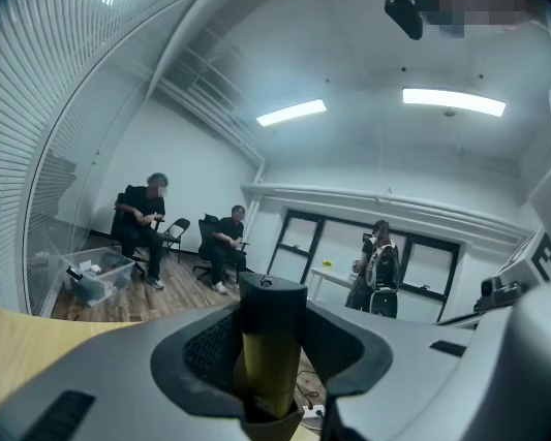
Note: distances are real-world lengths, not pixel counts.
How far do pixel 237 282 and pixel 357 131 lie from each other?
3655mm

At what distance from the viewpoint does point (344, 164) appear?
115.54 inches

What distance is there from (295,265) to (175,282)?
2.406 meters

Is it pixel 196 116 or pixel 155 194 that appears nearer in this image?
pixel 155 194

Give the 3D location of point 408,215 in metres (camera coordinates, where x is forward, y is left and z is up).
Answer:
(2.154, -2.222, 0.095)

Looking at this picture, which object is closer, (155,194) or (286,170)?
(155,194)

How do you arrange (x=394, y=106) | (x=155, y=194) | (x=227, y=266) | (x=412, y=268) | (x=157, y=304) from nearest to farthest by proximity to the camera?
(x=157, y=304) → (x=155, y=194) → (x=394, y=106) → (x=412, y=268) → (x=227, y=266)

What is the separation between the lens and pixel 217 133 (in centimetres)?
327.4

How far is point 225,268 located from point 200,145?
2.767 meters

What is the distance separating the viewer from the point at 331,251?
308.4cm

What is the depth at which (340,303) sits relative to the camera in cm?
263.1

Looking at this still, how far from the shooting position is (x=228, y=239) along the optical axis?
2323 mm

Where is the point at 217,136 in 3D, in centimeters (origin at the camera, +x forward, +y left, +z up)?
(329.2, 135.0, 197.5)

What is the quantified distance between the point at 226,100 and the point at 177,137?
4.010ft

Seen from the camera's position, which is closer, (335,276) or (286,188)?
(335,276)

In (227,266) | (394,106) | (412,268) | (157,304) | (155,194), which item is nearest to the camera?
(157,304)

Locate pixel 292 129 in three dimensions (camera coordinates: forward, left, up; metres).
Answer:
(3.160, -0.368, 2.009)

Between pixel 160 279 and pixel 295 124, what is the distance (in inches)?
142.14

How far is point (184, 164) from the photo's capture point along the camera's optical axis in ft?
9.239

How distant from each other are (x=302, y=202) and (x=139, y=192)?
9.392 ft

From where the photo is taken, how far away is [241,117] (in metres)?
3.063

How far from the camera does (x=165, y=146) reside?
8.070 ft

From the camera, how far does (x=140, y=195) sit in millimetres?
1389
